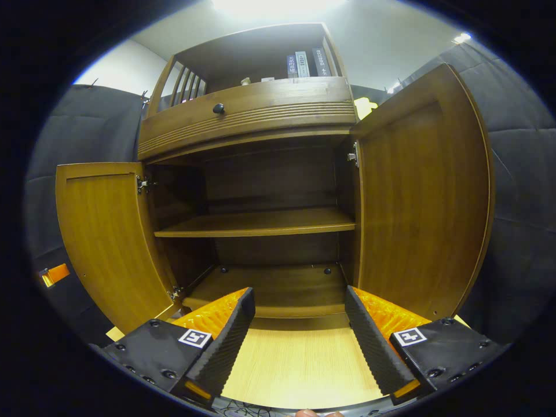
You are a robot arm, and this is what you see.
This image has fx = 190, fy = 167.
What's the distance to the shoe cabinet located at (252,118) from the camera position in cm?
~34.1 centimeters

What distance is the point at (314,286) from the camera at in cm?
~60.2 centimeters

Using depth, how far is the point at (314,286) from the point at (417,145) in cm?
~60.9 centimeters

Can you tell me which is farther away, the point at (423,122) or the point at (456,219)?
the point at (423,122)

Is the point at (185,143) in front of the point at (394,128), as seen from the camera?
no

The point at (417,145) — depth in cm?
~13.5 centimeters

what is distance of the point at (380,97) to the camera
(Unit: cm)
~102.7 centimeters

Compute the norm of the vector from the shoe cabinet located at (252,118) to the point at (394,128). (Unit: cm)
~27.4 centimeters

